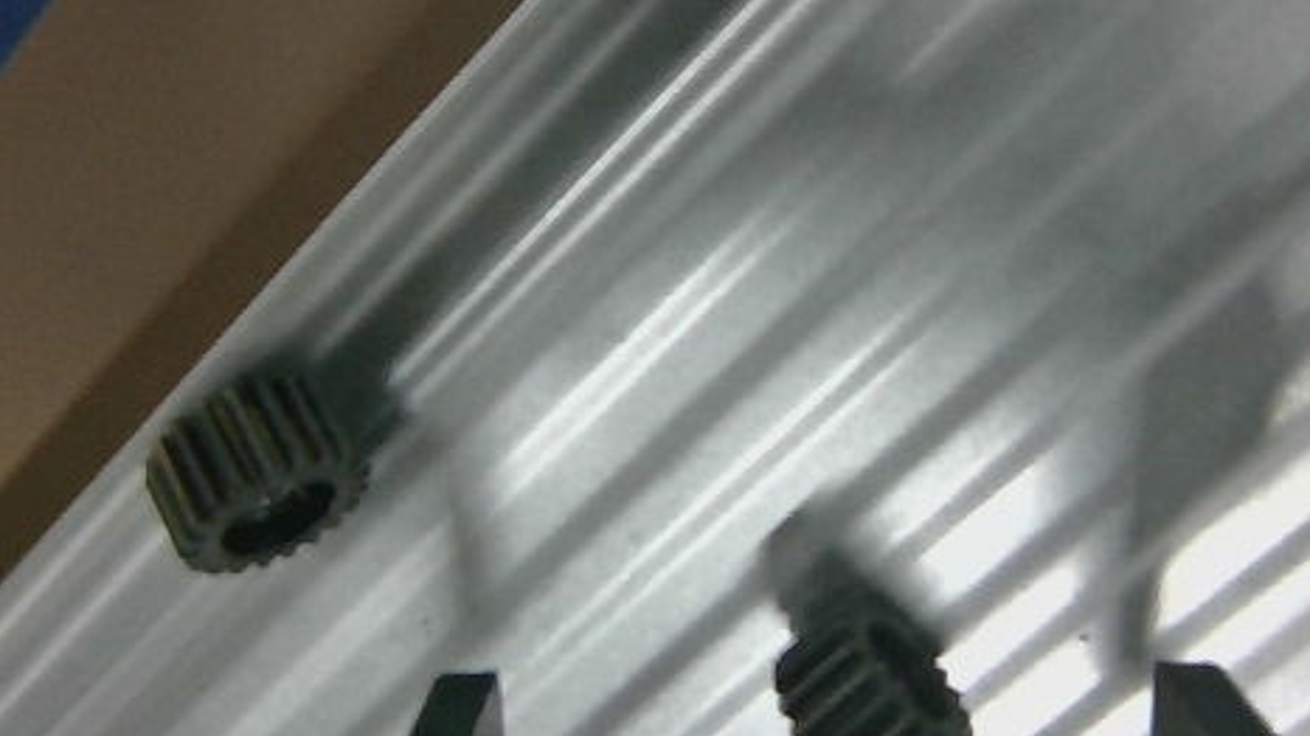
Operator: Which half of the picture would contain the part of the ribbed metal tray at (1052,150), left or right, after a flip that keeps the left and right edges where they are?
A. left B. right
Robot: B. right
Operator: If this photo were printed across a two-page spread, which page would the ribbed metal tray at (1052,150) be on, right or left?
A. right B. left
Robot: A. right
